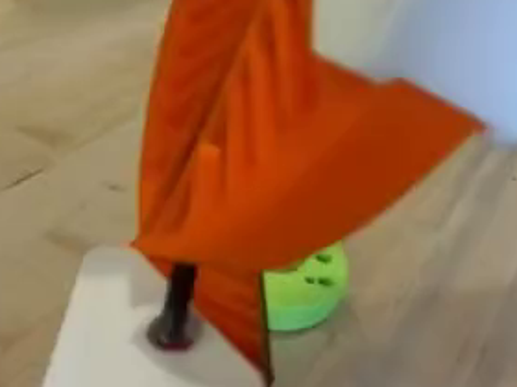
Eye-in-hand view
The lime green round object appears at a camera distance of 36 centimetres.
